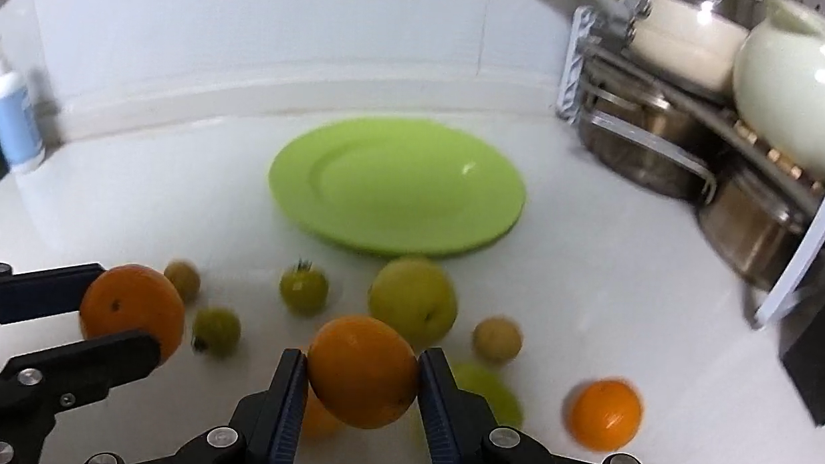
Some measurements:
Width of the green tomato at pixel column 303, row 288 please.
Options: 0.9 cm | 1.7 cm | 0.5 cm | 3.1 cm
Answer: 3.1 cm
How far away does the green tomato at pixel column 303, row 288 sit from the point where this was shot?
Options: 12.2 cm | 24.2 cm
Answer: 24.2 cm
Could you check which is nearer to the camera, the yellow-green apple at pixel column 412, row 298 or the empty green plate at pixel column 396, row 187?
Options: the yellow-green apple | the empty green plate
Answer: the yellow-green apple
Report the point-to-point distance between the green tomato at pixel column 303, row 288 and the empty green plate at pixel column 396, row 187.
Options: 3.8 cm | 6.1 cm | 15.5 cm | 9.7 cm
Answer: 15.5 cm
Find the distance between the orange at pixel column 605, row 413 and the camera.
Options: 8.4 cm | 16.4 cm
Answer: 16.4 cm
